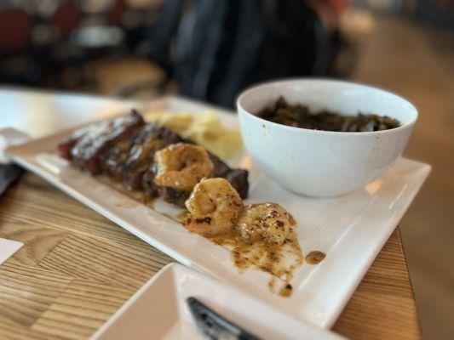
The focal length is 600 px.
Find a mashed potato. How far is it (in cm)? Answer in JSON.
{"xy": [202, 131], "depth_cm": 53.7}
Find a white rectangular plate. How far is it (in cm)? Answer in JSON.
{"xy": [314, 220], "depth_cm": 42.1}
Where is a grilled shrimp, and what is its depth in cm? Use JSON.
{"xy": [265, 223], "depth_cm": 40.0}
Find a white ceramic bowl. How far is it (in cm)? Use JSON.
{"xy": [324, 147], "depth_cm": 40.5}
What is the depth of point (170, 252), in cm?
38.5
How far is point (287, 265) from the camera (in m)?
0.379
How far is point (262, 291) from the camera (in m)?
0.361
